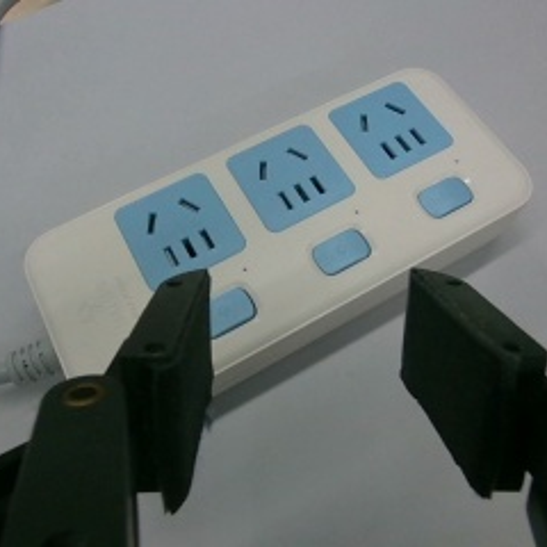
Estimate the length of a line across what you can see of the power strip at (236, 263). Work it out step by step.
Physical size: about 16.4 cm
Edges: (55, 346), (501, 143)
Apparent size = sqrt((501 - 55)^2 + (346 - 143)^2) = 490 px
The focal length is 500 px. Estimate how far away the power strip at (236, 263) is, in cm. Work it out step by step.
Depth = focal length * physical size / apparent size = 500 * 16.4 / 490 = 16.7 cm
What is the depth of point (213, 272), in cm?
15.7
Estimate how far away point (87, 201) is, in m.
0.203
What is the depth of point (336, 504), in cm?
15.7
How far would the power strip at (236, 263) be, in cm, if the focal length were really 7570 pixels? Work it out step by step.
Depth = focal length * physical size / apparent size = 7570 * 16.4 / 490 = 253.4 cm
